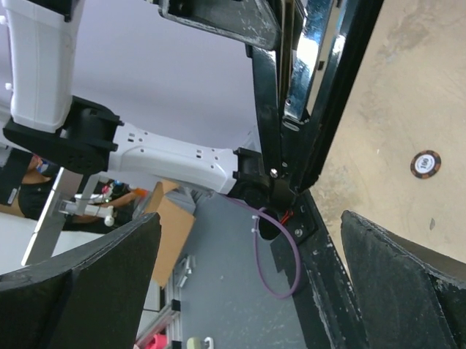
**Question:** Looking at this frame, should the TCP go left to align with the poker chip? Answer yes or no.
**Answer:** No

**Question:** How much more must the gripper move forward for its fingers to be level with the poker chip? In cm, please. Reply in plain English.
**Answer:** 21.9 centimeters or so.

